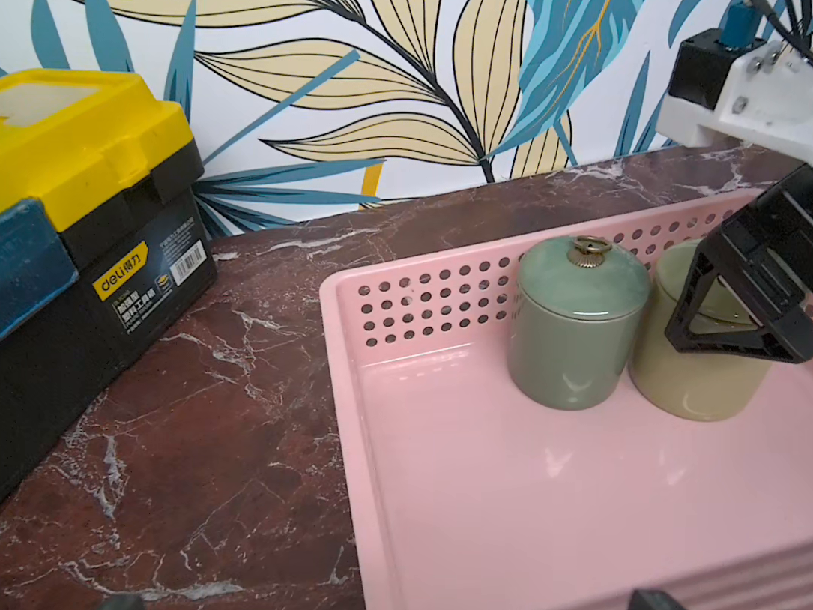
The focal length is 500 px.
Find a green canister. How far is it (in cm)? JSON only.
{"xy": [582, 286], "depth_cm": 30.3}
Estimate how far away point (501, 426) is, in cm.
34.5
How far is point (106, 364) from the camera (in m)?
0.40
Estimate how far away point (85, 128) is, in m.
0.34
